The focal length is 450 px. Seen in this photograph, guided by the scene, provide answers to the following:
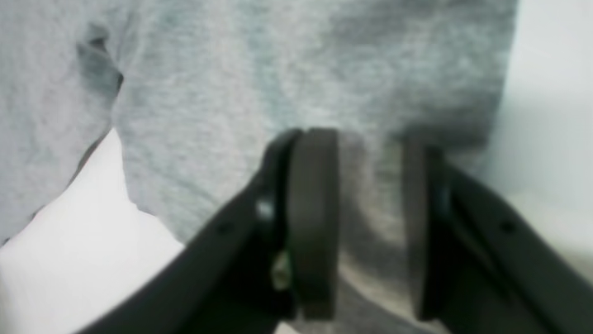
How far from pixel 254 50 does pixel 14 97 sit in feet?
0.89

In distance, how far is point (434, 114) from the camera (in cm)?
10.0

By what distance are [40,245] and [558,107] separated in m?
0.34

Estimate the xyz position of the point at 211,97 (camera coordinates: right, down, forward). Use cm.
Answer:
(-2.9, -2.5, 17.0)

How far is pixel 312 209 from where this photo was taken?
81mm

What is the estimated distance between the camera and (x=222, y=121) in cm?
16.1

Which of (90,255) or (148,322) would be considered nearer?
(148,322)

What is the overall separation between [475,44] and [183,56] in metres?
0.12

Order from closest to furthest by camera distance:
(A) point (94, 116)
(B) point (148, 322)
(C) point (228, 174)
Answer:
(B) point (148, 322), (C) point (228, 174), (A) point (94, 116)

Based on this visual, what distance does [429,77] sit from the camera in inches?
3.88

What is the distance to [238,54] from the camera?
15.3cm

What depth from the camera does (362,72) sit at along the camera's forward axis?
112mm

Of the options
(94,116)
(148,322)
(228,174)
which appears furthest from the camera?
(94,116)

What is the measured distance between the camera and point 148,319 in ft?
0.21

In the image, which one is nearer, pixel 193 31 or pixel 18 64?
pixel 193 31

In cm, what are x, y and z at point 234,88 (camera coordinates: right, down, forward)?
(-1.9, -2.5, 15.3)

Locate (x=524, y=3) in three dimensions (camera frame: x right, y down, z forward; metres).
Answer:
(0.050, -0.036, 0.095)

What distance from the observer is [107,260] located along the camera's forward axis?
25.7 centimetres

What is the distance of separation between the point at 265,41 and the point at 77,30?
0.16 metres

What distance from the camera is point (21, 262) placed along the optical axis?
0.37 meters

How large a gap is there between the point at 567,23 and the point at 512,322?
0.07m

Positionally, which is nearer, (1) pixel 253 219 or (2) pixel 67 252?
(1) pixel 253 219

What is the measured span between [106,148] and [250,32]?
5.24 inches
